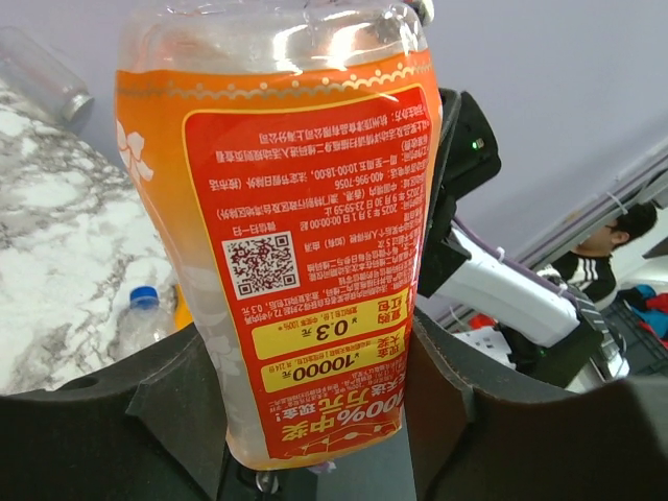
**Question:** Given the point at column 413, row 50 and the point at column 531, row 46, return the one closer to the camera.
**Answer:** The point at column 413, row 50 is closer to the camera.

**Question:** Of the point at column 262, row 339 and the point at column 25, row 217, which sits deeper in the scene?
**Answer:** The more distant is the point at column 25, row 217.

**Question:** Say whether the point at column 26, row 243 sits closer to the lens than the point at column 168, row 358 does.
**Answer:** Nope

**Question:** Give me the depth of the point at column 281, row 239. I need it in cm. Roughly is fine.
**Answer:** Estimated at 8 cm.

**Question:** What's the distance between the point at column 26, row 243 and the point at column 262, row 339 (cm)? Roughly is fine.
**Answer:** My estimate is 48 cm.

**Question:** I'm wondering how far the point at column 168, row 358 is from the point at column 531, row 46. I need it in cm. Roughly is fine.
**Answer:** About 66 cm apart.

